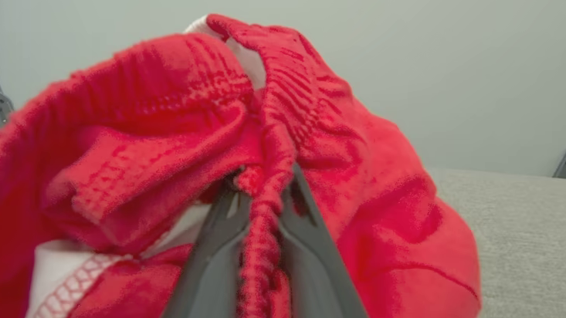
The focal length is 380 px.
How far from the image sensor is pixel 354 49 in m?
0.52

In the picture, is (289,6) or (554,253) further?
(289,6)

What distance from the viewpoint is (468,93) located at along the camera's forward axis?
0.54m

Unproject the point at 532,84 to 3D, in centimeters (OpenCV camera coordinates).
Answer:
(33.3, -10.1, 52.5)

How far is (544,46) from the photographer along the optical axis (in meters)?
0.49

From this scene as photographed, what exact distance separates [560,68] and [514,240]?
0.38 metres

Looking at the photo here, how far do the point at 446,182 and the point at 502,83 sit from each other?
1.023 ft

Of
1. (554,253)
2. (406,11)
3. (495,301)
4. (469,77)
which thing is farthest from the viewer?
(469,77)

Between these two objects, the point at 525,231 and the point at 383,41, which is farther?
the point at 383,41

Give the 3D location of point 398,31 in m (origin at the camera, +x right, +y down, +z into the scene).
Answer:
(0.150, -0.167, 0.499)

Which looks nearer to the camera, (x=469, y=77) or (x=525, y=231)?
(x=525, y=231)

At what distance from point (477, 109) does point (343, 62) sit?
0.665 feet

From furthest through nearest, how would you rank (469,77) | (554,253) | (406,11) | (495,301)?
(469,77)
(406,11)
(554,253)
(495,301)

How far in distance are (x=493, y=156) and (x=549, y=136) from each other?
0.08 metres

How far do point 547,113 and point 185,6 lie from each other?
52.6 cm

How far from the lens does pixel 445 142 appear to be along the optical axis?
1.942 feet

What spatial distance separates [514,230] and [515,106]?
0.36 m

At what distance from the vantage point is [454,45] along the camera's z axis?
0.50 m

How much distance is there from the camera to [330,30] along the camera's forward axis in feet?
1.67

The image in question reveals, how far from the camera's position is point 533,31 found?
484mm

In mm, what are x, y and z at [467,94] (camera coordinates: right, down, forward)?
(256, -91, 543)

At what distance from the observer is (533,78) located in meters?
0.52

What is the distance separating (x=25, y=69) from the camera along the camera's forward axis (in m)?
0.60
